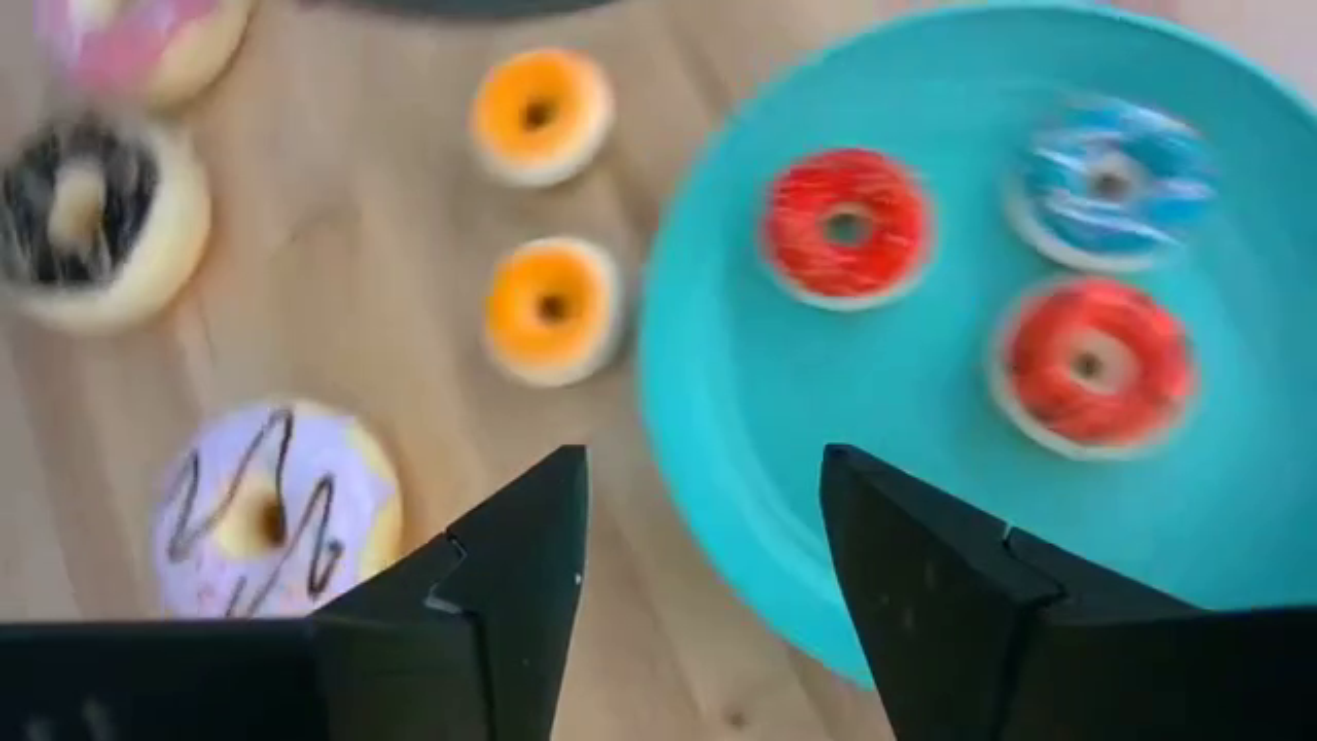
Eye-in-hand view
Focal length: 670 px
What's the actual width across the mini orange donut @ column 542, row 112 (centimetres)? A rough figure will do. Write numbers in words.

Five centimetres

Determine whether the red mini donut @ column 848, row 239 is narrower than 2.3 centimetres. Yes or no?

No

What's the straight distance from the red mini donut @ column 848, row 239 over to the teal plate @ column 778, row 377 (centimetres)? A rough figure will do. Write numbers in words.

Five centimetres

